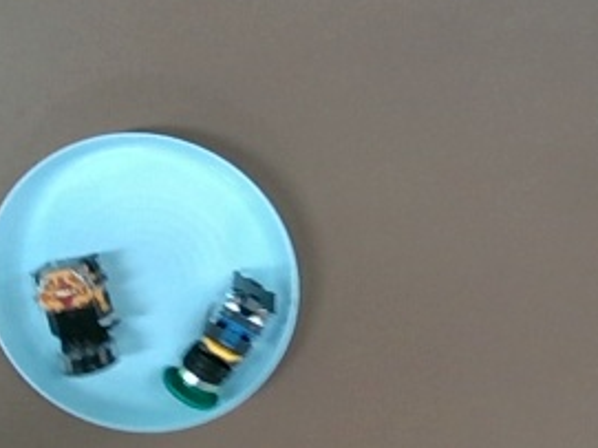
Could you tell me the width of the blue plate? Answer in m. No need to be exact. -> It's about 0.18 metres across.
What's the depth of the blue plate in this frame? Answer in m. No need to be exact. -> Around 0.51 metres.
